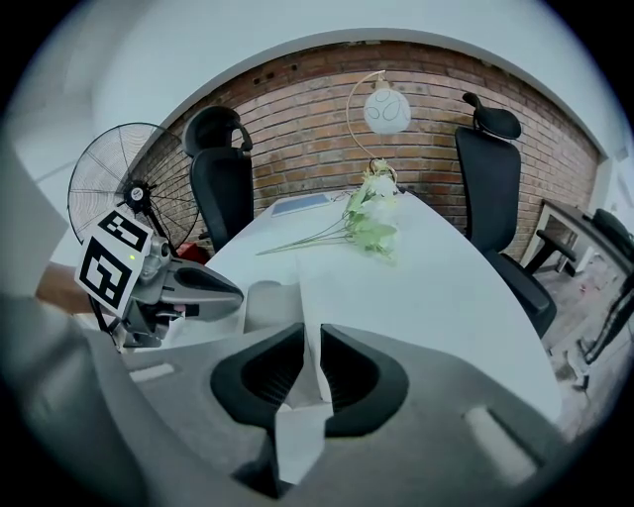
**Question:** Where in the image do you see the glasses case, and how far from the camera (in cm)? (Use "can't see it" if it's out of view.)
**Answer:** can't see it

**Question:** Locate a blue notebook and estimate the distance from the camera (cm). (Use "can't see it" if it's out of view.)
**Answer:** (x=301, y=205), 54.2 cm

**Question:** The white table at (x=447, y=297) — depth? Answer in cm. Number only. (Use "can't see it" if it's out of view.)
**Answer:** 15.4

